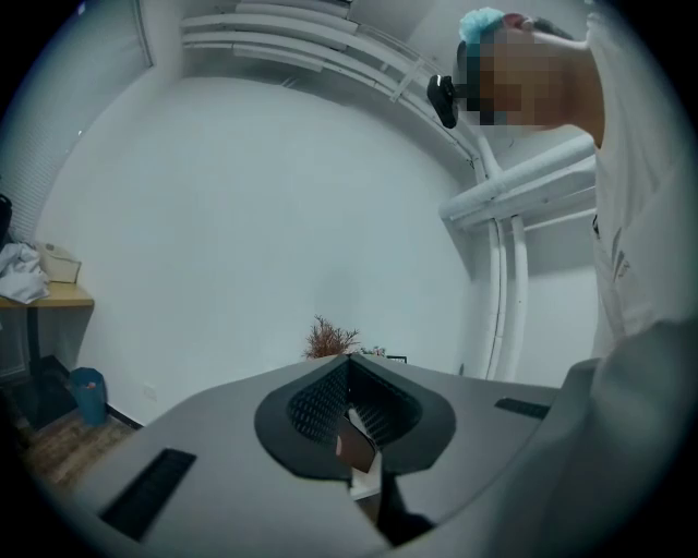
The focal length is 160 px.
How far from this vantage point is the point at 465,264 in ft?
4.21

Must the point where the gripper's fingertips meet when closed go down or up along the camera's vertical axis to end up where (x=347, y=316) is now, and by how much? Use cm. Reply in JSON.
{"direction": "down", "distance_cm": 15.0}

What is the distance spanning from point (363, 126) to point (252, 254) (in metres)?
1.25

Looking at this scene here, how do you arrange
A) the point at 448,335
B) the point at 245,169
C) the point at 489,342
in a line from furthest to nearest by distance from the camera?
1. the point at 448,335
2. the point at 489,342
3. the point at 245,169

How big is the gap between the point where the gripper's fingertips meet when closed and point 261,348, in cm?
72.7

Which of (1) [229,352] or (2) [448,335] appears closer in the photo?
(1) [229,352]

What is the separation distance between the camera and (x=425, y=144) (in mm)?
1300

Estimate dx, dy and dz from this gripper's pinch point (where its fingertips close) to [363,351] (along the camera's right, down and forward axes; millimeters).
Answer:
(71, 316, 660)

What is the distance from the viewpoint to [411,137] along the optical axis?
4.018 feet

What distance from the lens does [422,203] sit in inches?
44.83

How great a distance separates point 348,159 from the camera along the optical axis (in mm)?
926

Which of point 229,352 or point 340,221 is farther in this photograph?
point 340,221

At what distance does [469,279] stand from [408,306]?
80.2 cm

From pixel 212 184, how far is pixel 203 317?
25.31 inches

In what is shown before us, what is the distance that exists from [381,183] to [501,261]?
1039 mm

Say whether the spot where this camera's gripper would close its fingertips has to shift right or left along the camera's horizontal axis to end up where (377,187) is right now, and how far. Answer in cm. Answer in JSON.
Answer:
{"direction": "right", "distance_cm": 18.7}

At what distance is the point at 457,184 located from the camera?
1.41 m

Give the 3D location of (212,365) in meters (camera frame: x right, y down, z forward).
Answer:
(-0.613, 0.403, 0.567)

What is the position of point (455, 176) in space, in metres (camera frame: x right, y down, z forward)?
(1.159, -1.090, 1.427)

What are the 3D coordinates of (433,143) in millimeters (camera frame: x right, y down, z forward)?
(921, -1439, 1364)

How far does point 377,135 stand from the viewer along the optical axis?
3.468 ft

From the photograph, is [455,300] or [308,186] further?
[455,300]

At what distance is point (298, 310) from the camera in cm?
73.7

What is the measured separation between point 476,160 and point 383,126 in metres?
0.93

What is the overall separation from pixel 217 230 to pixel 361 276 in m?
0.74

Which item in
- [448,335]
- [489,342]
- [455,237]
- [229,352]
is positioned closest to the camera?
[229,352]

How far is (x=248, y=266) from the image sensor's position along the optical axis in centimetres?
67.1
